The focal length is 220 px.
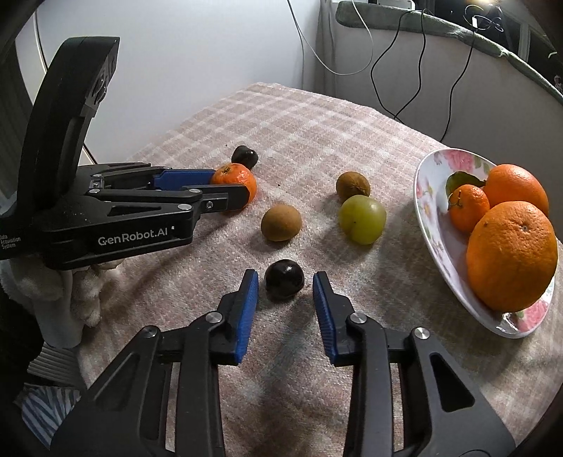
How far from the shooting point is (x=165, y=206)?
0.091 meters

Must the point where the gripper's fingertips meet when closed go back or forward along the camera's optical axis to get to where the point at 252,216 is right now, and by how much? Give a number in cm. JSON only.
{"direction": "forward", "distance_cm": 4.3}

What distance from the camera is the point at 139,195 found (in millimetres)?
94

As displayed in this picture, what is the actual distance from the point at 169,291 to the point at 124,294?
1.86 inches

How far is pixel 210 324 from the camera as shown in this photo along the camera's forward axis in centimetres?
7.2

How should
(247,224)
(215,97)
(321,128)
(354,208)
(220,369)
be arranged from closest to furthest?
(220,369), (354,208), (247,224), (321,128), (215,97)

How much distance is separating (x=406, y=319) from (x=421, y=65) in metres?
0.515

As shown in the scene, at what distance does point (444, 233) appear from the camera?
0.429 feet

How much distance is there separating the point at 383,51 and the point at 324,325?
56.9cm

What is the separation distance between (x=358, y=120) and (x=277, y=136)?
11.0cm

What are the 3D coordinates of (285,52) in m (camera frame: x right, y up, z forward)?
(0.006, 0.402, 0.400)

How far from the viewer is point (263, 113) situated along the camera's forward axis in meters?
0.276

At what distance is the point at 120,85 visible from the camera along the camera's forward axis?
210 mm

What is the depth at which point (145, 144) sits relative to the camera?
0.302 metres

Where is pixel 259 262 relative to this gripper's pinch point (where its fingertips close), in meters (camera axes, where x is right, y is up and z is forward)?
(-0.017, 0.009, 0.015)

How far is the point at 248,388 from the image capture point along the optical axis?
95mm

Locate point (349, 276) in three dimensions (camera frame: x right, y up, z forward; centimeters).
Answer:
(4.4, -3.5, 13.4)

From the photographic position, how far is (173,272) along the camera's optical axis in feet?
0.473

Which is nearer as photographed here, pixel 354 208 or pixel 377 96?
pixel 354 208

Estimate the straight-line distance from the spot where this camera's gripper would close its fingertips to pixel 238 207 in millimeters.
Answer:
63

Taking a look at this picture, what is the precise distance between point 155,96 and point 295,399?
16.39 inches

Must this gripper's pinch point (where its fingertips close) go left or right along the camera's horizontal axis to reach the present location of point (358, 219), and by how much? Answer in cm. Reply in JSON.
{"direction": "right", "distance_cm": 4.7}

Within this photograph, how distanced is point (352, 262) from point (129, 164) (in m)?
0.195

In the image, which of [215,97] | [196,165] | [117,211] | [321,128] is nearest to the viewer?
[117,211]

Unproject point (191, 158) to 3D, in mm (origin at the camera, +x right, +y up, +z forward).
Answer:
(-105, 73, 228)

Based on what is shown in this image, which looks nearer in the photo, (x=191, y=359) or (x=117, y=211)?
(x=191, y=359)
